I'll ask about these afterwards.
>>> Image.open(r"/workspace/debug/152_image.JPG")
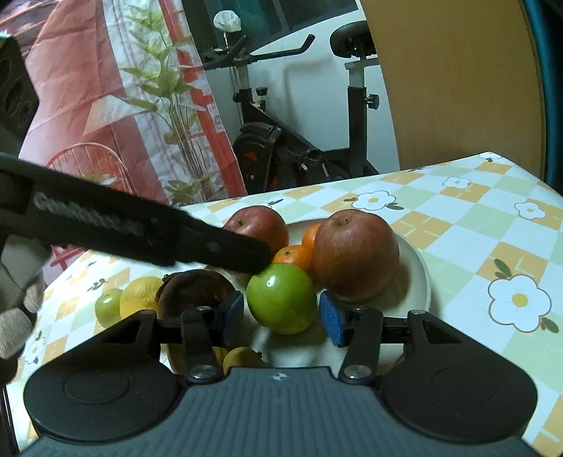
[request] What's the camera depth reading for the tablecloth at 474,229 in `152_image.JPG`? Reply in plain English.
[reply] Close to 20.2 cm.
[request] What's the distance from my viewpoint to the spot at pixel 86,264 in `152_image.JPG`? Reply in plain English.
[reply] 44.1 cm or so.
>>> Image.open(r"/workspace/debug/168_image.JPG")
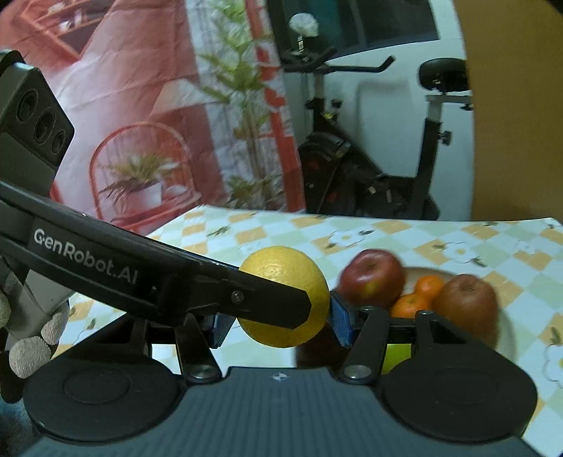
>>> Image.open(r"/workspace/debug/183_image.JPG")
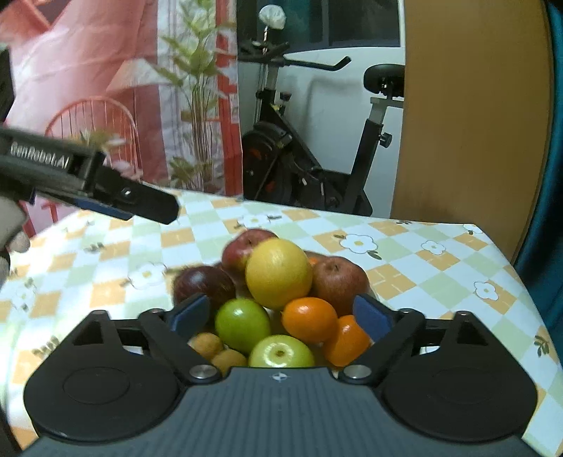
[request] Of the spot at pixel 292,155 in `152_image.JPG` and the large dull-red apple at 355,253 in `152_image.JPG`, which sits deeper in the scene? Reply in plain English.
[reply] The spot at pixel 292,155 in `152_image.JPG` lies farther out.
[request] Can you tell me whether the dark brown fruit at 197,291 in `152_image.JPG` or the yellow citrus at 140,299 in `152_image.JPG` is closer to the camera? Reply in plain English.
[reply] Looks like the dark brown fruit.
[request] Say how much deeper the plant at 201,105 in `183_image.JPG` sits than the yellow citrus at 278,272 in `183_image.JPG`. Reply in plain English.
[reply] Estimated 82.4 cm.
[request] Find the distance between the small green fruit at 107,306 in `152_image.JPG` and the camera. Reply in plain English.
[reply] About 20.9 cm.
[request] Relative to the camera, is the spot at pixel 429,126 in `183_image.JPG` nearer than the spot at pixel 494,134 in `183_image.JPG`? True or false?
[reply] false
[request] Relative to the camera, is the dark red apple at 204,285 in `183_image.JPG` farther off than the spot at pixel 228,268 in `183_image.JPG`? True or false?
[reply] false
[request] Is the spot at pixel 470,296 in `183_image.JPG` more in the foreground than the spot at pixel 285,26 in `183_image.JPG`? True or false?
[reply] true
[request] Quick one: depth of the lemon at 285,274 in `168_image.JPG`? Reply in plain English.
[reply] Roughly 11.9 cm.
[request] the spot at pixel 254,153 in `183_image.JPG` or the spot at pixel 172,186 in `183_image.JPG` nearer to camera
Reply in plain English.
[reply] Pretty sure it's the spot at pixel 172,186 in `183_image.JPG`.
